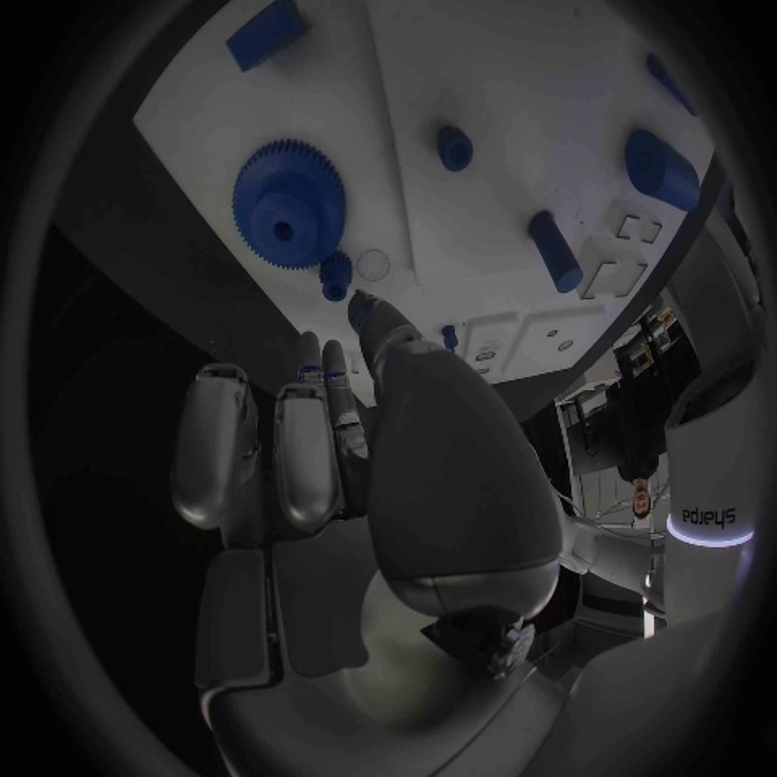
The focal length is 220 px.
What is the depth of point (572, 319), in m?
0.179
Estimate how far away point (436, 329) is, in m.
0.205
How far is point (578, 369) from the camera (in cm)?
31.8
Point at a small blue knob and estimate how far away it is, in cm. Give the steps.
Position in the image: (335, 269)
Opposite edges: (319, 277), (352, 277)
Size in the image = 352 - 319 = 33 px
Real size ~ 2.0 cm
Distance = focal length * real size / size in the image = 220 * 2.0 / 33 = 13.3 cm
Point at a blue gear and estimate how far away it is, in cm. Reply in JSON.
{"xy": [288, 193], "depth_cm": 7.7}
